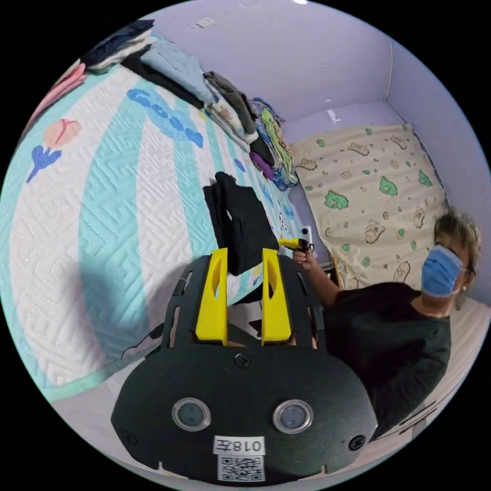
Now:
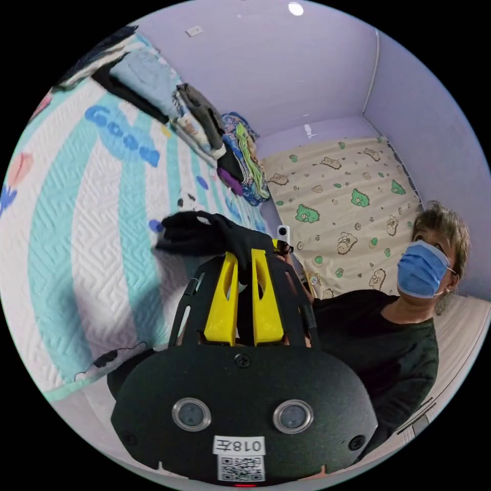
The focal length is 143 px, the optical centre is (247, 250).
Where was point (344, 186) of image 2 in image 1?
[373, 173]
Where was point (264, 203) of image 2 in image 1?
[293, 188]
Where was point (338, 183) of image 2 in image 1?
[366, 169]
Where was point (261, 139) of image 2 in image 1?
[286, 124]
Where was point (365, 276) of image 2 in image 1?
[390, 267]
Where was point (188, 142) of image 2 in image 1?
[223, 127]
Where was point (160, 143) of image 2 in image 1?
[200, 126]
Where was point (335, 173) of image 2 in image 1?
[363, 159]
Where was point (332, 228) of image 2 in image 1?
[360, 215]
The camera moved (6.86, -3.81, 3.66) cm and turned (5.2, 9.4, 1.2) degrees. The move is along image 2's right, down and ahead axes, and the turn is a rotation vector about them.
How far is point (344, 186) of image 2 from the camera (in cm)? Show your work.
Same point in image 1: (373, 173)
Lens distortion: too large to triangulate
Depth: about 174.5 cm
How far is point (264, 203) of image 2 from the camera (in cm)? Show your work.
Same point in image 1: (293, 188)
Lens distortion: small
With the camera's turn undone = (293, 188) rotated by (-5.2, -9.4, -1.2) degrees = (266, 204)
Shift in x = 266 - 264 = 2 px, too small to triangulate
Depth: about 225.0 cm
